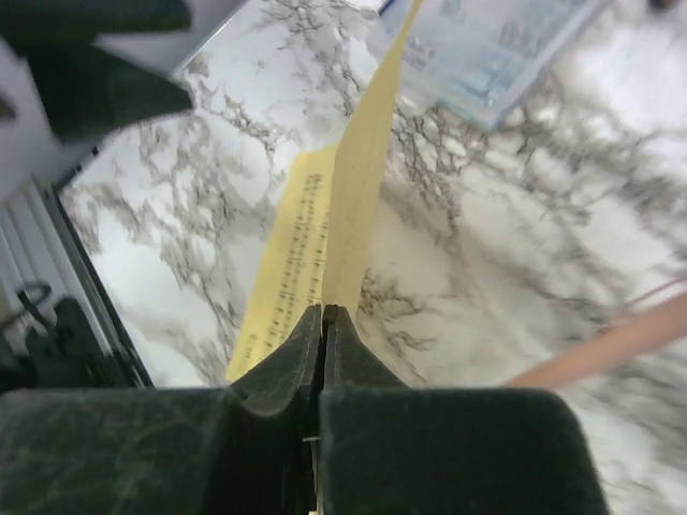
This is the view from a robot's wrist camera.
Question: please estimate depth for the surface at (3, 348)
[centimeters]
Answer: about 31.6 cm

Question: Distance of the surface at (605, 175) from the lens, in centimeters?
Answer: about 29.8 cm

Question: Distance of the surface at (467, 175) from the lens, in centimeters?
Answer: about 33.3 cm

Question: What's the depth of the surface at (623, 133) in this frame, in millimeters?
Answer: about 302 mm

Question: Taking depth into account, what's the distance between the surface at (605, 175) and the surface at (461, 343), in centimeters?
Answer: about 15.9 cm

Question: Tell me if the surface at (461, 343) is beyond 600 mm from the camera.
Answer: nope

